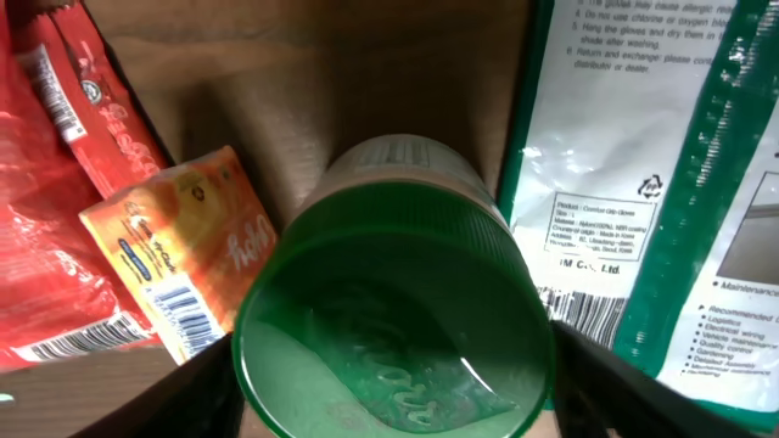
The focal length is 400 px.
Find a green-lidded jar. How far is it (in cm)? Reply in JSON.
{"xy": [393, 338], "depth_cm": 7.8}
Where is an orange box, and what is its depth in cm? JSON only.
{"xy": [183, 231], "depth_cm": 11.2}
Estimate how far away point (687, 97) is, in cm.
12.2
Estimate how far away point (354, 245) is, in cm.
7.1
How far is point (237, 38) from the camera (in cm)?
13.6
